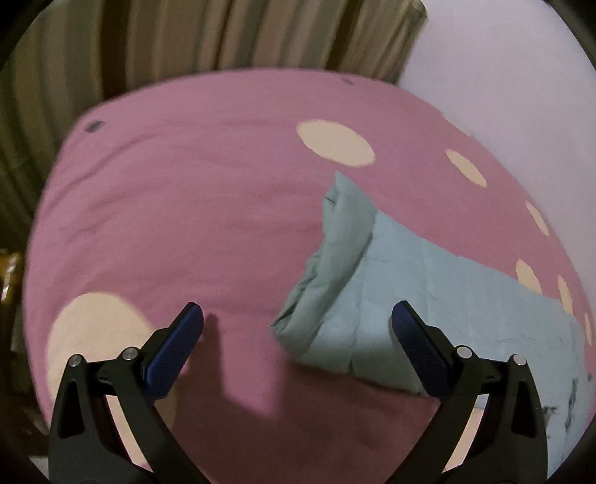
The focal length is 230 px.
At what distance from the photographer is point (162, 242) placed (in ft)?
0.48

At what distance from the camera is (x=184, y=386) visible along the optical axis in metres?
0.10

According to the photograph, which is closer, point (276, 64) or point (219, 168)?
point (219, 168)

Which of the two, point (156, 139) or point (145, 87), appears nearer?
point (156, 139)

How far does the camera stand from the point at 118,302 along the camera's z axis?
0.367 ft

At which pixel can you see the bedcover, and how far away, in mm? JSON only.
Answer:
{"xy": [186, 205], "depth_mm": 170}

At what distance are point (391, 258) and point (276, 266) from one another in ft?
0.28

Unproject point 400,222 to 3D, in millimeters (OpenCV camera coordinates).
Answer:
(104, -20, 218)

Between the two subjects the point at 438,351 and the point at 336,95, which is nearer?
the point at 438,351

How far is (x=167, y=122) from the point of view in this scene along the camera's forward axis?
0.796ft

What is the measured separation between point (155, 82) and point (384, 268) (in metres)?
0.57

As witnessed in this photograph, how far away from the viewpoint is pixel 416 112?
485mm

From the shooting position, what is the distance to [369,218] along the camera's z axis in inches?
6.84

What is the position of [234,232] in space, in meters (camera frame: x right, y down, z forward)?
(-0.046, -0.007, 0.165)

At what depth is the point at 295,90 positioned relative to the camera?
376 millimetres

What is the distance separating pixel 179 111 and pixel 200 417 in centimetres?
35.2

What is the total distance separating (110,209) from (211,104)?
22.5 cm

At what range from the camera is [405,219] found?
22.2 cm
